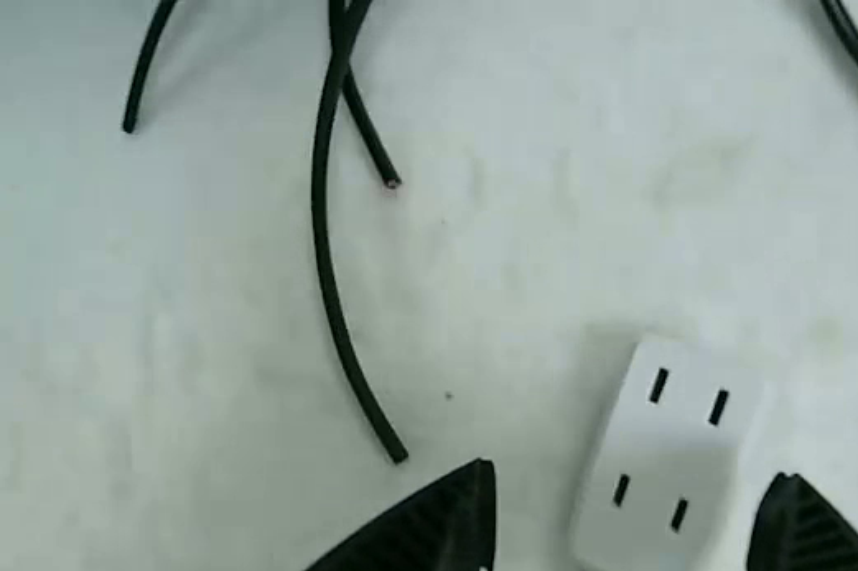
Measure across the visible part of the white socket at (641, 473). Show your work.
True size ≈ 2.6 cm
Edge pixels: (595, 456), (726, 506)
Apparent size = √((726 − 595)² + (506 − 456)²) = 140 px
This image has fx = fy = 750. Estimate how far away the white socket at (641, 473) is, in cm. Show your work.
Depth = focal length × true size / apparent size = 750 × 2.6 / 140 = 13.9 cm
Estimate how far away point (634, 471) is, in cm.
14.6
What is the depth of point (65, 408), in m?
0.229
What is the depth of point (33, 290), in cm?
23.6
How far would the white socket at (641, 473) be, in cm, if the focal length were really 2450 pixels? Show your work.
Depth = focal length × true size / apparent size = 2450 × 2.6 / 140 = 45.5 cm
